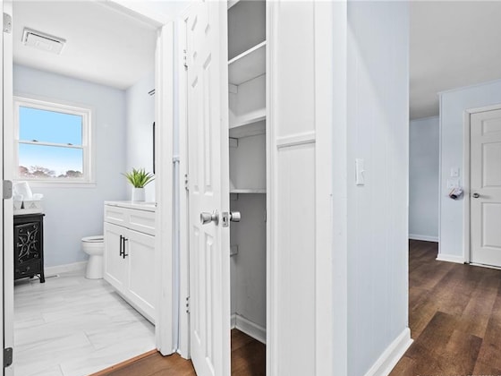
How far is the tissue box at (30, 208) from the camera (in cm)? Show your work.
Endpoints: (13, 208), (42, 206)
Physical size ≈ 31.2 cm
Apparent size = √((42 - 13)² + (208 - 206)²) = 29 px
Focal length ≈ 280 px
Distance from the camera = focal length · physical size / apparent size = 280 · 31.2 / 29 = 301.2 cm
